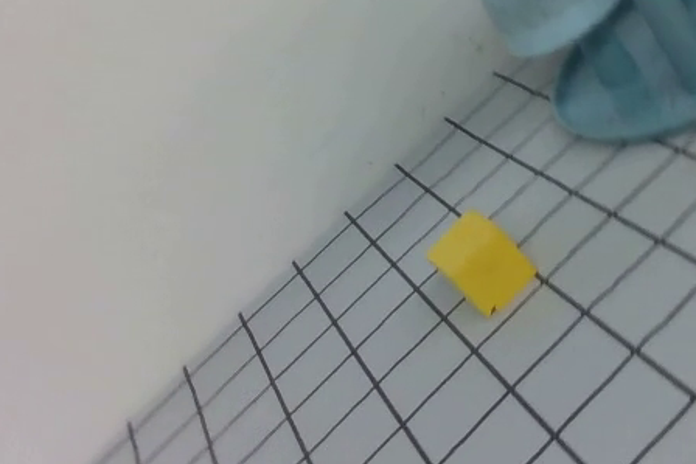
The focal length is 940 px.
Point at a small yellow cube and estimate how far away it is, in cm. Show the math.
Position in the image: (476, 255)
Endpoints: (449, 228), (515, 294)
Apparent size = √((515 - 449)² + (294 - 228)²) = 93 px
Physical size ≈ 4.7 cm
Depth = focal length · physical size / apparent size = 940 · 4.7 / 93 = 47.5 cm
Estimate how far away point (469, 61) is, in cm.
69.4
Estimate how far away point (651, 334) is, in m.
0.40
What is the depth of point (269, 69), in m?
0.63
